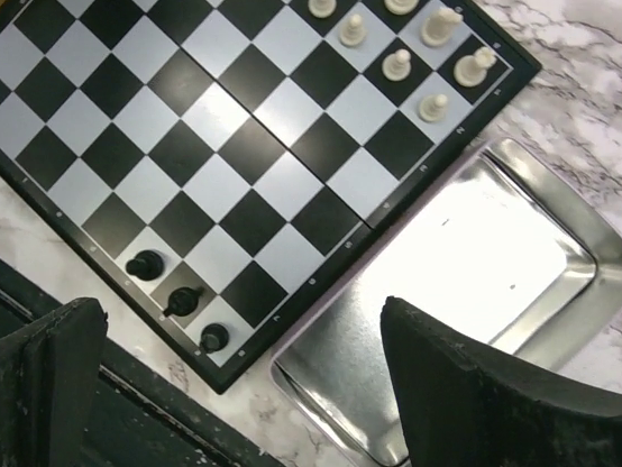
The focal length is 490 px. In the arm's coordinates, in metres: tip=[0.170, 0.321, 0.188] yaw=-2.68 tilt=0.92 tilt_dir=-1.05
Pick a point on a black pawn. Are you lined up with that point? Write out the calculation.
Black pawn: at (147, 266)
Going straight down, the gripper lands at: (272, 288)
Offset right in the image ≈ -0.077 m
Offset up in the image ≈ 0.015 m
Image right, in the arm's axes = (cos(yaw), sin(yaw)) = (cos(-2.68), sin(-2.68)) = (-0.895, -0.445)
Image up, in the arm's axes = (-sin(yaw), cos(yaw)) = (0.445, -0.895)
Move = offset right * image right + offset up * image up = -0.077 * (-0.895, -0.445) + 0.015 * (0.445, -0.895) = (0.076, 0.021) m
Target = tip + move = (0.170, 0.321) + (0.076, 0.021) = (0.246, 0.342) m
Distance to move = sqrt(0.076^2 + 0.021^2) = 0.079 m
Lined up (within 0.02 m)? 0.079 >= 0.02, so no
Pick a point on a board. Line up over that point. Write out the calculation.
Board: at (210, 138)
Going straight down, the gripper lands at: (272, 288)
Offset right in the image ≈ -0.037 m
Offset up in the image ≈ 0.094 m
Image right, in the arm's axes = (cos(yaw), sin(yaw)) = (cos(-2.68), sin(-2.68)) = (-0.895, -0.445)
Image up, in the arm's axes = (-sin(yaw), cos(yaw)) = (0.445, -0.895)
Move = offset right * image right + offset up * image up = -0.037 * (-0.895, -0.445) + 0.094 * (0.445, -0.895) = (0.075, -0.068) m
Target = tip + move = (0.170, 0.321) + (0.075, -0.068) = (0.245, 0.253) m
Distance to move = sqrt(0.075^2 + (-0.068)^2) = 0.101 m
Already lined up (within 0.02 m)? 0.101 >= 0.02, so no
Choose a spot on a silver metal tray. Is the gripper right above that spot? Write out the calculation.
Silver metal tray: at (504, 256)
Going straight down, the gripper lands at: (272, 288)
Offset right in the image ≈ 0.145 m
Offset up in the image ≈ 0.018 m
Image right, in the arm's axes = (cos(yaw), sin(yaw)) = (cos(-2.68), sin(-2.68)) = (-0.895, -0.445)
Image up, in the arm's axes = (-sin(yaw), cos(yaw)) = (0.445, -0.895)
Move = offset right * image right + offset up * image up = 0.145 * (-0.895, -0.445) + 0.018 * (0.445, -0.895) = (-0.122, -0.081) m
Target = tip + move = (0.170, 0.321) + (-0.122, -0.081) = (0.048, 0.240) m
Distance to move = sqrt((-0.122)^2 + (-0.081)^2) = 0.146 m
Lined up (within 0.02 m)? 0.146 >= 0.02, so no
